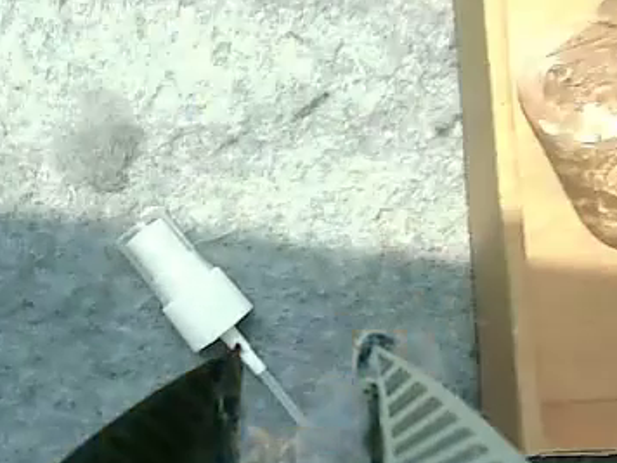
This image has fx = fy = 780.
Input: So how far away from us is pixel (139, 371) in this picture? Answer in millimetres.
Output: 244 millimetres
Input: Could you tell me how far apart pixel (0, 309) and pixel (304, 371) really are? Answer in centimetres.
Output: 9.7 centimetres
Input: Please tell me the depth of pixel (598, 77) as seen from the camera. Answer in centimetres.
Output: 24.1 centimetres
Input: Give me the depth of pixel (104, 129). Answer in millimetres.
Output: 237 millimetres
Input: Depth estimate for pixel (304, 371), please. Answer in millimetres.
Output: 246 millimetres
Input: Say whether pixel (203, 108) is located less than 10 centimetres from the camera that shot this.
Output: no
